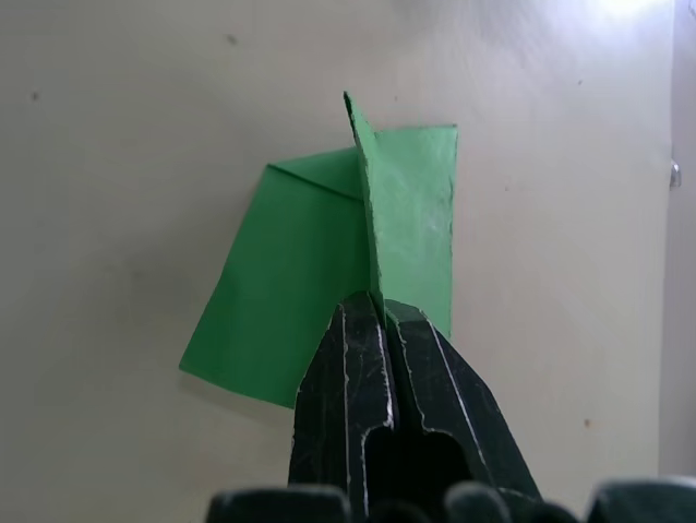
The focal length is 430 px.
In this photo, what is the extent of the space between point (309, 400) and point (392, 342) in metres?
0.018

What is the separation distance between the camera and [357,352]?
0.069 metres

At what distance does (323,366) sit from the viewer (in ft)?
0.224

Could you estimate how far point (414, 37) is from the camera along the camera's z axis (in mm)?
192

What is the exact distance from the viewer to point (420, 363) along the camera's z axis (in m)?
0.068

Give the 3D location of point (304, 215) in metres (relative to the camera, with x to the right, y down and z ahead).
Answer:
(-0.013, -0.014, 0.129)

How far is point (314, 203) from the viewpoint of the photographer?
0.428 feet

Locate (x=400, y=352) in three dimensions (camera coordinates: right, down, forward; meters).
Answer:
(0.009, 0.015, 0.069)

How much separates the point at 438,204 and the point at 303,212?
0.054 m

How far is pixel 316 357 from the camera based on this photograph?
70 millimetres

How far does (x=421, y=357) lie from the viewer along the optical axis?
69 mm

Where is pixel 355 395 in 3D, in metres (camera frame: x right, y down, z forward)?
(0.001, 0.019, 0.061)

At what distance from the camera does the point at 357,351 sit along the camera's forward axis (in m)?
0.069

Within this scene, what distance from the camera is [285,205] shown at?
13.0 centimetres
